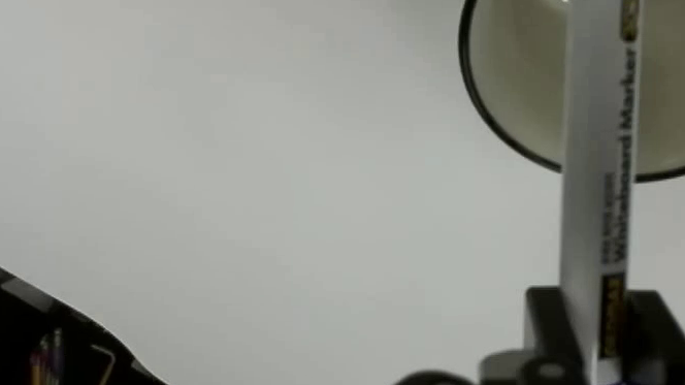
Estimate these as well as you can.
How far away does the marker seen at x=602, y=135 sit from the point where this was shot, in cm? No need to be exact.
15 centimeters
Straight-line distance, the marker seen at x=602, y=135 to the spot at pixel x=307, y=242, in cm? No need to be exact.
30 centimeters
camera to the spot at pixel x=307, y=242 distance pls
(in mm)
434 millimeters
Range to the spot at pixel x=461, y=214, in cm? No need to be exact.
39 centimeters
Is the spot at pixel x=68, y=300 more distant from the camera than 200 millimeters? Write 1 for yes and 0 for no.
1
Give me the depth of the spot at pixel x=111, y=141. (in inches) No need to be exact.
16 inches
